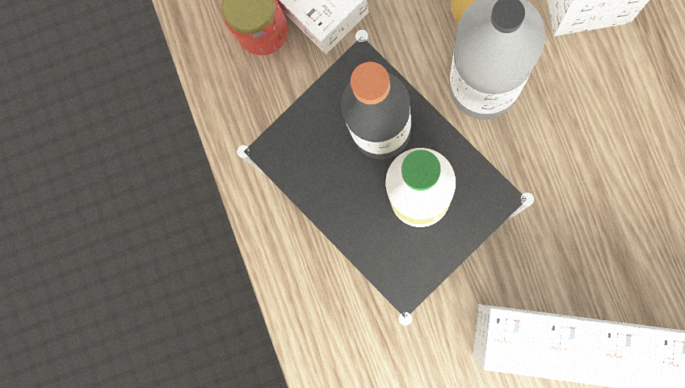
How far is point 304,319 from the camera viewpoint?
1.146 meters

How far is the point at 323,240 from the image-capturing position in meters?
1.153

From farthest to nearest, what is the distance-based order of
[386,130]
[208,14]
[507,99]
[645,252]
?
[208,14] > [645,252] > [507,99] > [386,130]

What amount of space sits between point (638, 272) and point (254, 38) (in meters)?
0.540

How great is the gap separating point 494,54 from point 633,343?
0.322 m

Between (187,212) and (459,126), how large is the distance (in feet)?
3.090

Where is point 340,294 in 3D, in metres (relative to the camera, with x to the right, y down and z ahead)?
(-0.002, 0.125, 1.145)

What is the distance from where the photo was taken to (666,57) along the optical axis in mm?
1141

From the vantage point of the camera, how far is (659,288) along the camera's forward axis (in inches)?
43.90

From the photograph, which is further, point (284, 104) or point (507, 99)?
point (284, 104)

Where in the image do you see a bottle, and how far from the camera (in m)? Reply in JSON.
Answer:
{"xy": [377, 111], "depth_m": 0.758}

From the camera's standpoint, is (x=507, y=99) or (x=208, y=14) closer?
(x=507, y=99)

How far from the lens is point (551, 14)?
1.148 meters

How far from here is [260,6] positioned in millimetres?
1075

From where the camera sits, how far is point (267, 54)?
46.24 inches

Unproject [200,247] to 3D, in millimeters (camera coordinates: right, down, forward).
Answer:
(-299, 113, 1948)

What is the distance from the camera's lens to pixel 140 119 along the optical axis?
1.985 metres

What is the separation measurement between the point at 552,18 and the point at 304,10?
30.7 centimetres
